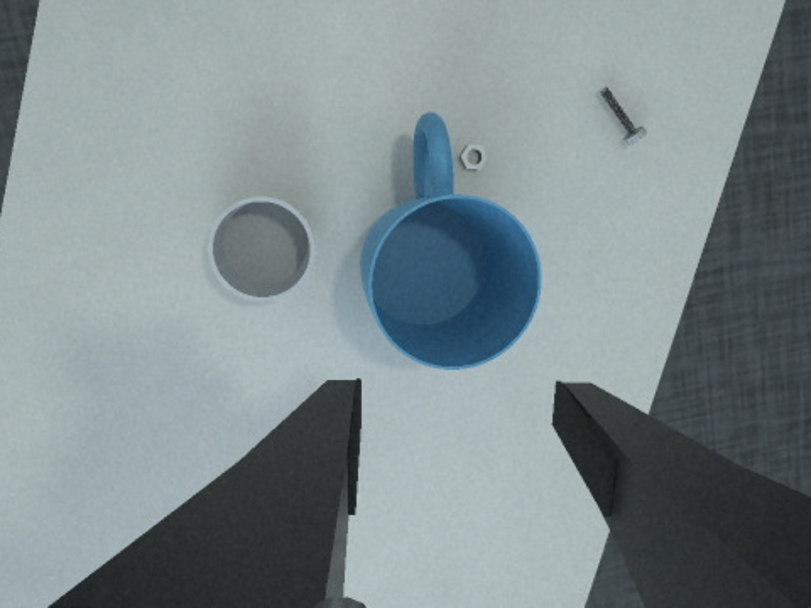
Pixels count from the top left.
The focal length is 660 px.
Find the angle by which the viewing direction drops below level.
approximately 76 deg
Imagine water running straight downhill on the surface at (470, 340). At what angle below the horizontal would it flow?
approximately 88 deg
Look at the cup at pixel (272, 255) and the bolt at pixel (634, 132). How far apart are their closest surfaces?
approximately 17.4 cm
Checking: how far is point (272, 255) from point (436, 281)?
approximately 9.1 cm
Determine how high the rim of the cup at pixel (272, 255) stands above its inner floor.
approximately 4.0 cm
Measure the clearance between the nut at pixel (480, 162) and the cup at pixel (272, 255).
approximately 9.0 cm
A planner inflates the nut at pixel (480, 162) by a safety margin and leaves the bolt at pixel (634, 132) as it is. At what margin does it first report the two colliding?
approximately 7.1 cm
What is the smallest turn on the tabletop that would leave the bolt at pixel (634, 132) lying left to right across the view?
approximately 51 deg
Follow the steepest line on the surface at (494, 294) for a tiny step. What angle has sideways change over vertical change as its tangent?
approximately 4 deg
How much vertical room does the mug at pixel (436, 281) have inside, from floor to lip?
approximately 7.6 cm
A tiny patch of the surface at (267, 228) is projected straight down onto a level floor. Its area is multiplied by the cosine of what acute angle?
approximately 0 deg
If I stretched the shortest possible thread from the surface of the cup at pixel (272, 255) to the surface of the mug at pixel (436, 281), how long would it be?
approximately 2.4 cm
